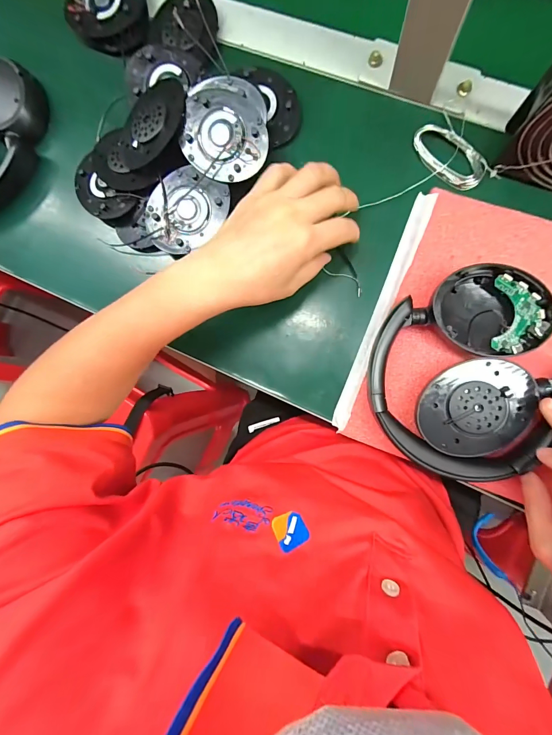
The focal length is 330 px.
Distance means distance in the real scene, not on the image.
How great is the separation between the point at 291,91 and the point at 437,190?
0.165m

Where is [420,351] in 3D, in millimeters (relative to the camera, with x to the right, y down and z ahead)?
(128, -14, 295)

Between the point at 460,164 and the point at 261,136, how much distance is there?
17.8 cm

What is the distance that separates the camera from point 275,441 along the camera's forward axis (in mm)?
416

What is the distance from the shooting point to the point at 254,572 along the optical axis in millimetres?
208

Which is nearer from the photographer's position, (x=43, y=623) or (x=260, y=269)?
(x=43, y=623)

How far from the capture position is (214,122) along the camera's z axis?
0.293m

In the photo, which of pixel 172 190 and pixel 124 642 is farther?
pixel 172 190

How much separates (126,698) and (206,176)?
1.177 ft

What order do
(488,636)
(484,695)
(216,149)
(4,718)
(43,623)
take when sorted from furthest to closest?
1. (216,149)
2. (488,636)
3. (484,695)
4. (43,623)
5. (4,718)

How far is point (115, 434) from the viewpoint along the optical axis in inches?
10.89

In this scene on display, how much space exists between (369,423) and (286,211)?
19.1 cm

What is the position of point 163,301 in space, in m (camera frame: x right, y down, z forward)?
(-0.084, -0.049, 0.247)

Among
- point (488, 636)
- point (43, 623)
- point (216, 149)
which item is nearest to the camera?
point (43, 623)

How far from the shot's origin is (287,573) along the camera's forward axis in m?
0.211

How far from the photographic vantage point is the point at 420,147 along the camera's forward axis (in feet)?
0.981

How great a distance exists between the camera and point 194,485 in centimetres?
27.4

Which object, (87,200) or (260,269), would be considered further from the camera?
(87,200)

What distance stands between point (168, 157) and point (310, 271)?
0.171 m

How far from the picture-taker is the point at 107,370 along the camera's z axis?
0.256 metres

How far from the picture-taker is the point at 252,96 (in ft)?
0.958

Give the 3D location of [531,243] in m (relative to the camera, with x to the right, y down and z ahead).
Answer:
(0.218, -0.106, 0.283)

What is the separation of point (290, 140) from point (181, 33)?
145 mm
